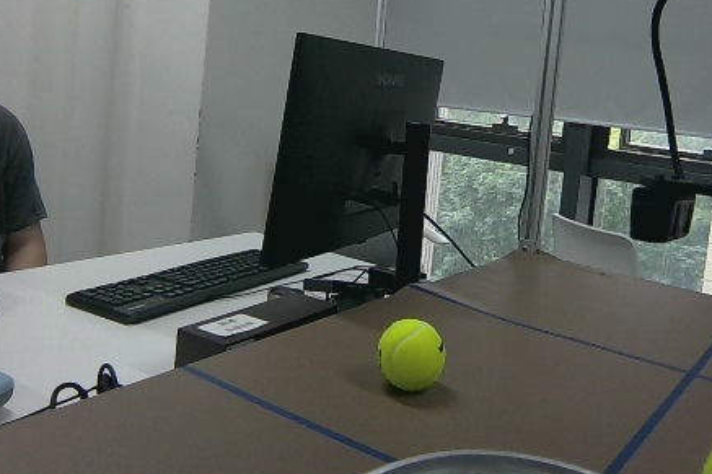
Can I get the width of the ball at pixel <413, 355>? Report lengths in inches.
2.4 inches
